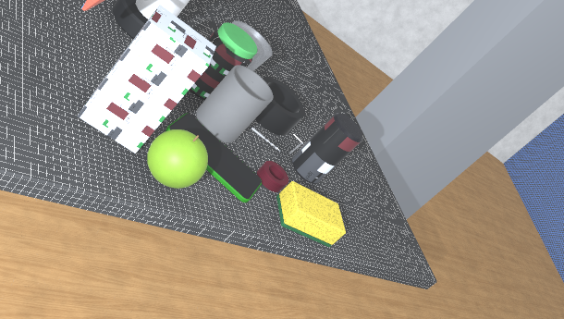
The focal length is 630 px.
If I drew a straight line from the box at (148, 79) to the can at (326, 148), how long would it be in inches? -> 14.8
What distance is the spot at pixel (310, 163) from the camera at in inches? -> 42.8
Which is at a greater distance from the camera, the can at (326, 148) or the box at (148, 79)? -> can
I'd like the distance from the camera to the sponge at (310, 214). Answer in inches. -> 37.7
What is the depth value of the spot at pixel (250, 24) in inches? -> 56.0
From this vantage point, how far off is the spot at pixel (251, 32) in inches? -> 45.4
